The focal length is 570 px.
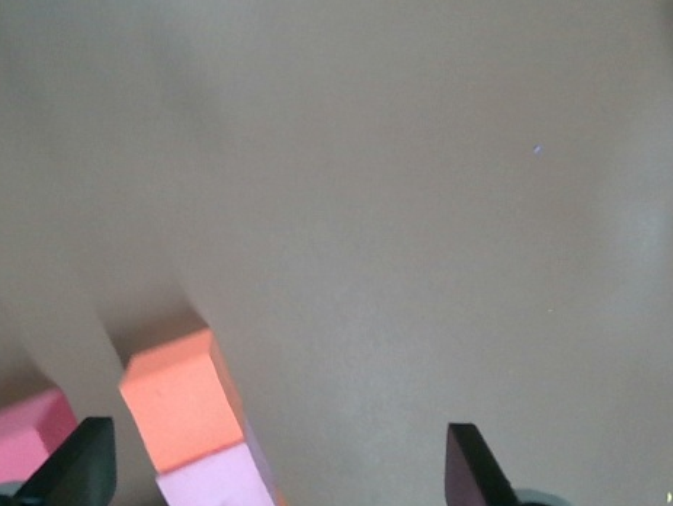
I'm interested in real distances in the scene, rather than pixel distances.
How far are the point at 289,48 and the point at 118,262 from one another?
0.630 ft

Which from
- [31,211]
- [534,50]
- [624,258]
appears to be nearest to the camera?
[31,211]

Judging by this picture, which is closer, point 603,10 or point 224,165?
point 224,165

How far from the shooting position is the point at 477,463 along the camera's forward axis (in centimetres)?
12.9

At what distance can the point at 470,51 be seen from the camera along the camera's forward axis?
16.31 inches

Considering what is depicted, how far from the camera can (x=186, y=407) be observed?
0.351 metres

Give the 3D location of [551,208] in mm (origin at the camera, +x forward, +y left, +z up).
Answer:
(446, -168, 35)

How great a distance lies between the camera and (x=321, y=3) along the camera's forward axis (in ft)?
1.276

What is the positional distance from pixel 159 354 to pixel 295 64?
22.3 centimetres

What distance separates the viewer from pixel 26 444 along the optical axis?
33.8cm

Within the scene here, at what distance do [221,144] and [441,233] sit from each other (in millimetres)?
176

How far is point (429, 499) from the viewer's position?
1.519 ft

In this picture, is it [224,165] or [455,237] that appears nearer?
[224,165]

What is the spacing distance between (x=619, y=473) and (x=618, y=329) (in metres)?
0.129

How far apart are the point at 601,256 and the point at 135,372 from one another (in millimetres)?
365

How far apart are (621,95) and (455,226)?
0.168m

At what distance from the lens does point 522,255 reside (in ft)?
1.466

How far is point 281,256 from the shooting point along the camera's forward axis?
1.347 feet

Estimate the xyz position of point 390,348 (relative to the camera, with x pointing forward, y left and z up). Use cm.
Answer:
(43.7, -4.1, -7.3)

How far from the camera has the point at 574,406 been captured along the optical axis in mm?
476

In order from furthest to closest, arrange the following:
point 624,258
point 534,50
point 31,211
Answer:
point 624,258 → point 534,50 → point 31,211

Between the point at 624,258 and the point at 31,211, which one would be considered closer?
the point at 31,211

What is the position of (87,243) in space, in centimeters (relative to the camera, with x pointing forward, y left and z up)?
(38.3, 17.2, 0.7)
